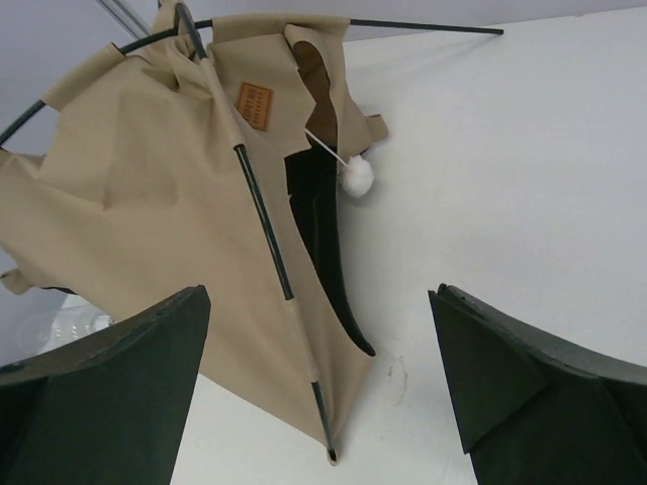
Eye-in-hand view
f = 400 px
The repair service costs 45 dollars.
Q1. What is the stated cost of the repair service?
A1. The repair service costs 45 dollars.

Q2. Measure the straight-line distance from the white pom-pom at (356, 177) to the pole at (261, 216).
A2. Approximately 0.212 m

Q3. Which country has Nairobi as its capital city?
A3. Nairobi is the capital city of Kenya.

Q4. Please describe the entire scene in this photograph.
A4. A piece of tan fabric supported by thin dark rods lies on a white surface, with a small brown patch and a fluffy white ball attached to a thin stem or cord near its opening. Two dark gripper fingers extend into the view from the lower left and lower right. A clear, transparent object is partly visible at the left.

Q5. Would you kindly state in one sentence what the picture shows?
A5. The picture shows a tan fabric item with dark rods resting on a white surface, viewed between two dark gripper fingers.

